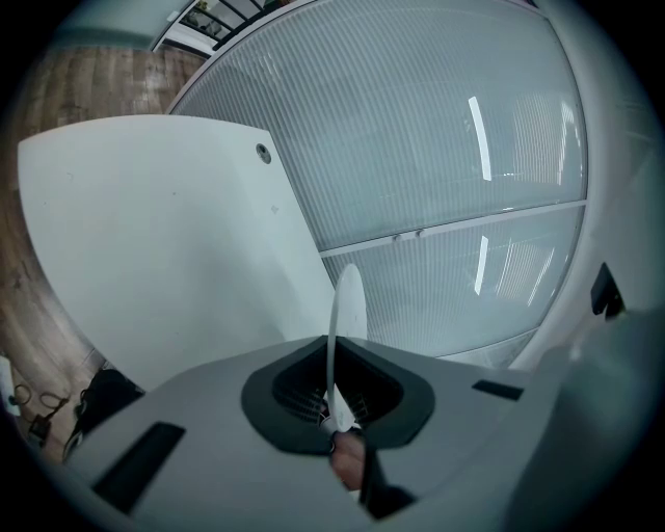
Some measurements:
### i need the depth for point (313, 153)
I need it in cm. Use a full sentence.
The range from the camera to point (313, 153) is 53 centimetres.

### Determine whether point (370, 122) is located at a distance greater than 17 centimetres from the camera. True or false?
true

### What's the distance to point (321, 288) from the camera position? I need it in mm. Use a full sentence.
Point (321, 288) lies at roughly 620 millimetres from the camera.

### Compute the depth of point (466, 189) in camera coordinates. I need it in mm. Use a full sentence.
The distance from the camera to point (466, 189) is 477 millimetres.

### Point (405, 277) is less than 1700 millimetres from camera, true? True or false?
true

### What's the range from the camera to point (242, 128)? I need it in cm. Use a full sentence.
In this image, the depth of point (242, 128) is roughly 31 centimetres.

